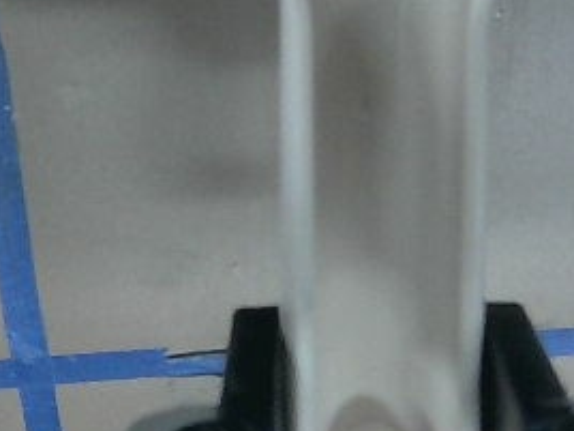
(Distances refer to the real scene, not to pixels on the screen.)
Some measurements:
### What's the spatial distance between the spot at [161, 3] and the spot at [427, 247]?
It's about 0.110 m.

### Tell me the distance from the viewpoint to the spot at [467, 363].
Somewhere near 0.148 m.

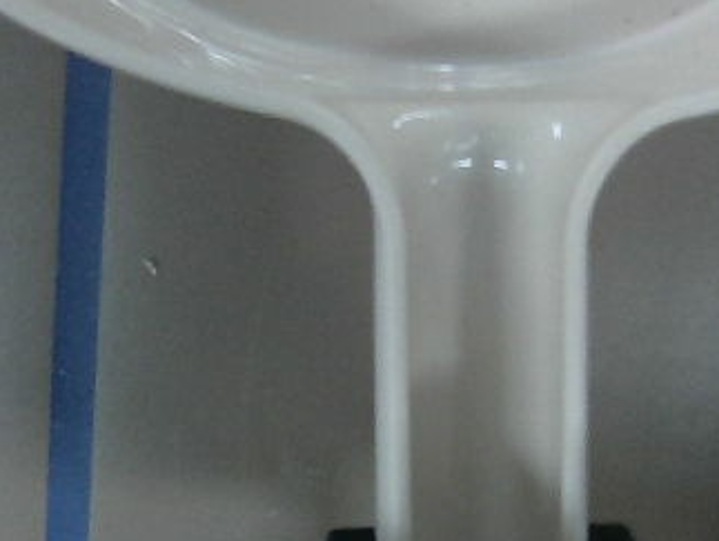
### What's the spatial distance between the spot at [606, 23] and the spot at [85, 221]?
It's about 0.125 m.

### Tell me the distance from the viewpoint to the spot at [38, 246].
Somewhere near 0.240 m.

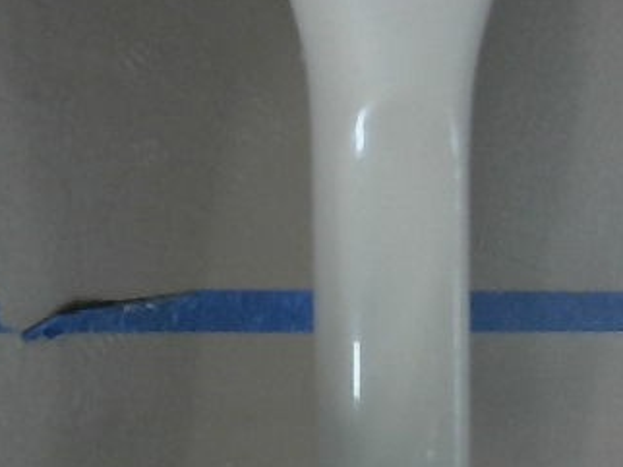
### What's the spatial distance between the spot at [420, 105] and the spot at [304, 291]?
It's about 0.079 m.

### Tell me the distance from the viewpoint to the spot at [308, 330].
Somewhere near 0.195 m.

